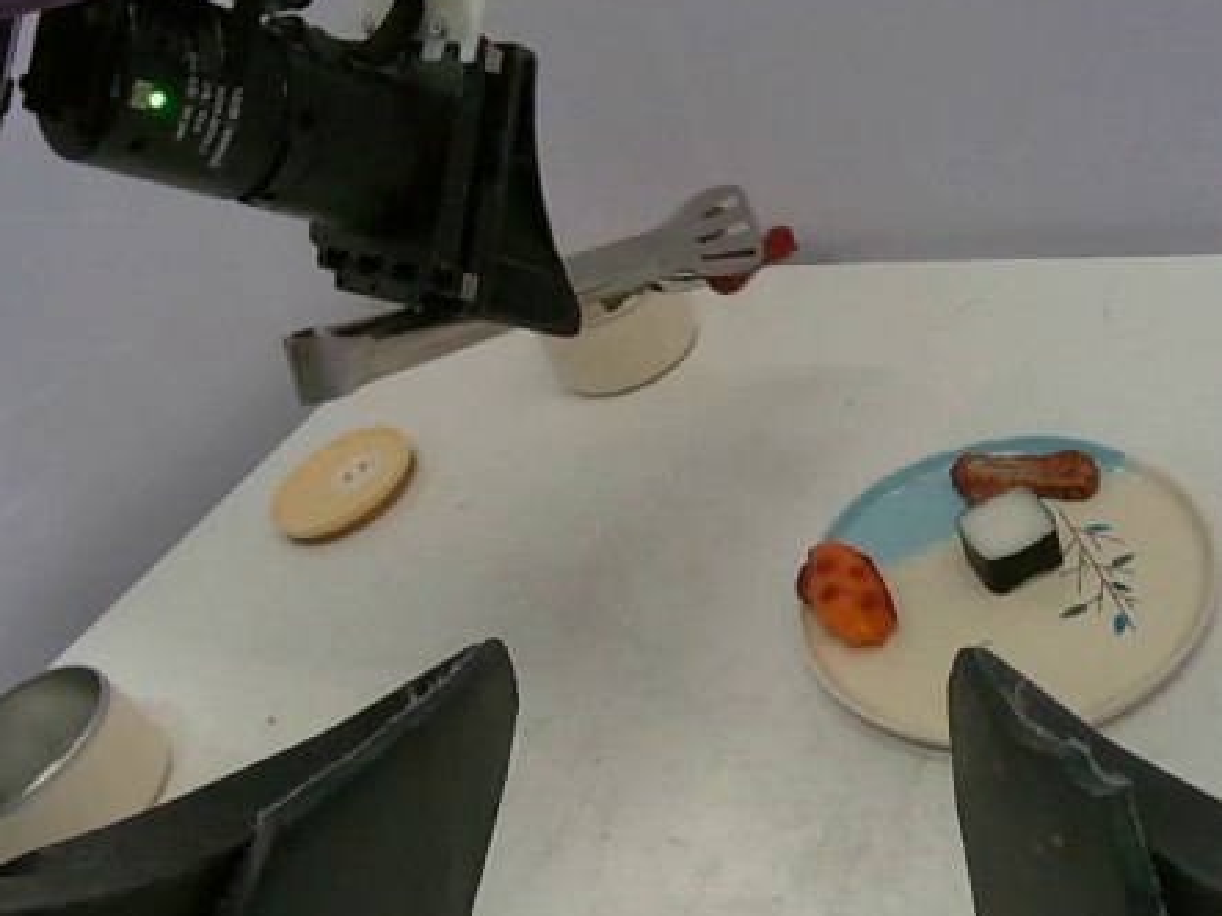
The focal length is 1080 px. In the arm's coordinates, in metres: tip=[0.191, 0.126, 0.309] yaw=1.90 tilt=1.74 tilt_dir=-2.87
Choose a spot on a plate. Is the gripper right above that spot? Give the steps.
Plate: pixel (1099, 633)
Spot straight below the gripper: below the picture
Gap right in the picture ≈ 0.074 m
Gap up in the picture ≈ 0.257 m
Picture right, in the arm's axes = (cos(yaw), sin(yaw)) = (cos(1.90), sin(1.90)) = (-0.323, 0.946)
Picture up, in the arm's axes = (-sin(yaw), cos(yaw)) = (-0.946, -0.323)
Move = gap right × picture right + gap up × picture up = 0.074 × (-0.323, 0.946) + 0.257 × (-0.946, -0.323) = (-0.267, -0.013) m
Goal = tip + move = (0.191, 0.126) + (-0.267, -0.013) = (-0.076, 0.113) m
Distance to move = √((-0.267)² + (-0.013)²) = 0.267 m
Lined up (within 0.02 m)? 0.267 ≥ 0.02, so no
